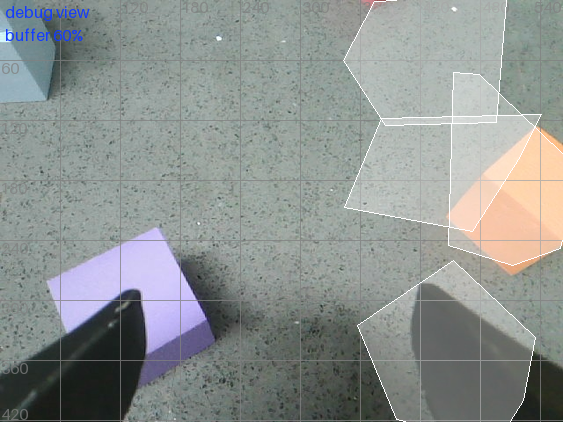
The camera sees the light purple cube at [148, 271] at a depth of 22.9 centimeters.
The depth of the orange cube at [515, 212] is 26.7 centimeters.
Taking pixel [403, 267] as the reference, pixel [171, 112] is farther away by 5.0 centimeters.
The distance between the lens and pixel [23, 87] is 33.3 centimeters.
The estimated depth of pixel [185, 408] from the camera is 25.3 centimeters.
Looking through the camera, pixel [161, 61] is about 37.6 centimeters away.
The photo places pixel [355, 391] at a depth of 26.2 centimeters.
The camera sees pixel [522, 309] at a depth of 29.3 centimeters.
